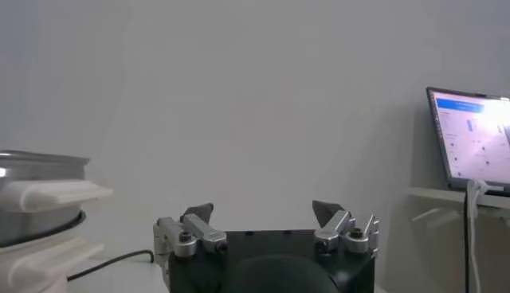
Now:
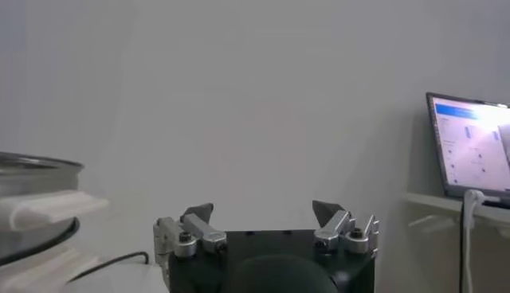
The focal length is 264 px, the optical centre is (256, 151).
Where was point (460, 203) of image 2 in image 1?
[463, 194]
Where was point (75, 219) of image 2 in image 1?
[81, 211]
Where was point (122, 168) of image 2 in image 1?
[126, 167]
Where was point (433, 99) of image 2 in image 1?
[434, 94]
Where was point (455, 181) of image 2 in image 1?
[458, 174]
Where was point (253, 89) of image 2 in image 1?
[253, 87]
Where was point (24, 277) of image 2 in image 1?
[33, 258]
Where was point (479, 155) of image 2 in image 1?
[482, 148]
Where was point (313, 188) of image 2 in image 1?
[316, 184]
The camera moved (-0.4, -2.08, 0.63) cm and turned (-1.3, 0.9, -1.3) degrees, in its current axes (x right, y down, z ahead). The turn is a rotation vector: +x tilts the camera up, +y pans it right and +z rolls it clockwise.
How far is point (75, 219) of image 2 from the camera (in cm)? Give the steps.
Match in image 1: (81, 211)
Lens distortion: small
With the camera's turn undone = (81, 211) rotated by (1.3, -0.9, 1.3) degrees = (75, 201)
Shift in y = 201 − 219 = -18 px
Pixels from centre = 201 − 151 = 50 px
Depth = (focal length × move down − pixels from centre × move ahead) / shift = (264 × (-2.08) − 50 × 0.63) / (-18) = (-549.12 − 31.5) / (-18) = -580.62 / (-18) = 32.3 cm
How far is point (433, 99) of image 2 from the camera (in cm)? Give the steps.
Match in image 1: (434, 94)
Lens distortion: small
With the camera's turn undone = (434, 94) rotated by (1.3, -0.9, 1.3) degrees = (430, 92)
Shift in y = 92 − 99 = -7 px, too small to triangulate
Estimated depth ≈ 70.0 cm
